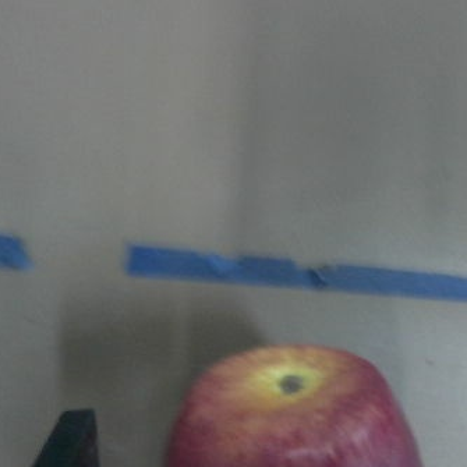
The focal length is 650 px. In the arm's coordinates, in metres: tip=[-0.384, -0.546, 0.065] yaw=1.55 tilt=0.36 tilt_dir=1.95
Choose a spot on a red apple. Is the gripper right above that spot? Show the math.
Red apple: at (289, 432)
Spot straight below the gripper: (209, 358)
Error right in the image ≈ 0.011 m
Error up in the image ≈ -0.012 m
Image right, in the arm's axes = (cos(yaw), sin(yaw)) = (cos(1.55), sin(1.55)) = (0.021, 1.000)
Image up, in the arm's axes = (-sin(yaw), cos(yaw)) = (-1.000, 0.021)
Move = error right × image right + error up × image up = 0.011 × (0.021, 1.000) + (-0.012) × (-1.000, 0.021) = (0.012, 0.011) m
New position = tip + move = (-0.384, -0.546) + (0.012, 0.011) = (-0.372, -0.535) m
Distance to move = √(0.012² + 0.011²) = 0.016 m
Lined up (within 0.02 m)? 0.016 < 0.02, so yes
